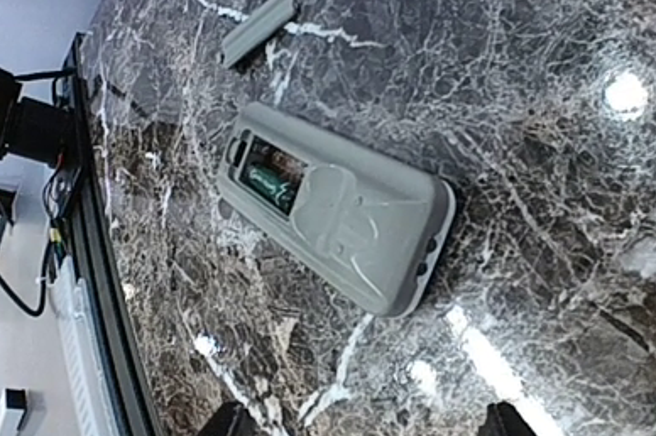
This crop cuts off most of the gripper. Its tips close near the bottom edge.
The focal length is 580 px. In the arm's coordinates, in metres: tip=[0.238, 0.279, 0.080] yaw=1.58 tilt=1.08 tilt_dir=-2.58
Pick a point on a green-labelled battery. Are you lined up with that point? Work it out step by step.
Green-labelled battery: pixel (259, 176)
Spot straight below the gripper: (557, 400)
Error right in the picture ≈ -0.114 m
Error up in the picture ≈ 0.089 m
Picture right, in the arm's axes = (cos(yaw), sin(yaw)) = (cos(1.58), sin(1.58)) = (-0.009, 1.000)
Picture up, in the arm's axes = (-sin(yaw), cos(yaw)) = (-1.000, -0.009)
Move = error right × picture right + error up × picture up = -0.114 × (-0.009, 1.000) + 0.089 × (-1.000, -0.009) = (-0.088, -0.115) m
New position = tip + move = (0.238, 0.279) + (-0.088, -0.115) = (0.150, 0.164) m
Distance to move = √((-0.088)² + (-0.115)²) = 0.145 m
Lined up (within 0.02 m)? 0.145 ≥ 0.02, so no
